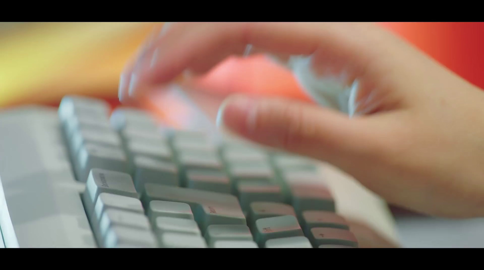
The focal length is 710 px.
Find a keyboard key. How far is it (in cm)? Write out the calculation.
Position in the image: (199, 204)
Opposite edges: (145, 188), (244, 216)
Size in pixels = √((244 − 145)² + (216 − 188)²) = 103 px
Actual size ≈ 3.7 cm
Distance from the camera = focal length × actual size ÷ size in pixels = 710 × 3.7 ÷ 103 = 25.5 cm
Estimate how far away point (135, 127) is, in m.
0.295
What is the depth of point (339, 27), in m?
0.292
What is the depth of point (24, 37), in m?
0.365
